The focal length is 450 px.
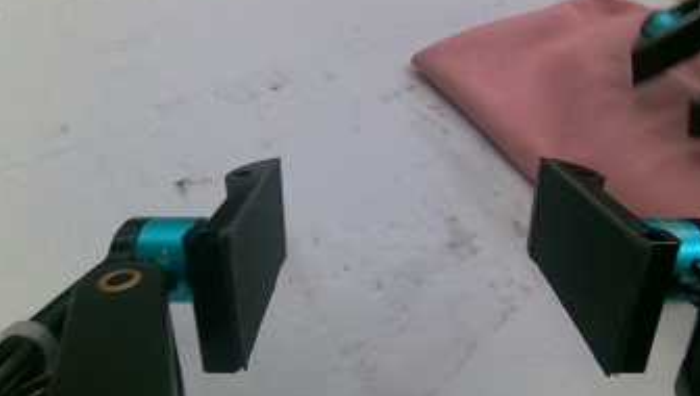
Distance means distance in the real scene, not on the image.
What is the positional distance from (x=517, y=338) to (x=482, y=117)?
0.119 metres

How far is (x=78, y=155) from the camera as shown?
0.186 meters

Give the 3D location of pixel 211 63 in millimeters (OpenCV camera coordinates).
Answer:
(-72, -70, 238)

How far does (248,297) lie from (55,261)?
10.8cm

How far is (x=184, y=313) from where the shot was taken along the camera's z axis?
0.484ft

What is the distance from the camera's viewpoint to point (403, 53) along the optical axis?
27.7cm

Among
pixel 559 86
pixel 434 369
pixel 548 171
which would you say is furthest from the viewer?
pixel 559 86

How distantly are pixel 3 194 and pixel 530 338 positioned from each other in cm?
20.2

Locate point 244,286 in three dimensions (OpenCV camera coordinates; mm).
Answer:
(-19, 16, 82)

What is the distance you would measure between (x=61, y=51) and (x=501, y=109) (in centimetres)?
22.3

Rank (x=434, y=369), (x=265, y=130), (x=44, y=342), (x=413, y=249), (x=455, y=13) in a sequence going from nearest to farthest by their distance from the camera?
(x=44, y=342) < (x=434, y=369) < (x=413, y=249) < (x=265, y=130) < (x=455, y=13)

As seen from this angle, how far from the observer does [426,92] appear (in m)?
0.255

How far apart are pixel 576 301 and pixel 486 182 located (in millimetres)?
133

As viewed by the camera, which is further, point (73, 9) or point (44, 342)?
point (73, 9)

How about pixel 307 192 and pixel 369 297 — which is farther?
pixel 307 192

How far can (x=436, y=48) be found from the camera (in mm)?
257

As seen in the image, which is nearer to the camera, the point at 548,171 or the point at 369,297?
the point at 548,171

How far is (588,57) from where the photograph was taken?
251mm

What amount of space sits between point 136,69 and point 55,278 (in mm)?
115

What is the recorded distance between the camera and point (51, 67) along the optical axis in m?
0.215

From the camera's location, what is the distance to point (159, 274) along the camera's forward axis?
0.071m

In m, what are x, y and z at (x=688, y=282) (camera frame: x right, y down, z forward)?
(0.057, 0.014, 0.074)

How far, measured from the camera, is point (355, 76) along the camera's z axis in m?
0.253
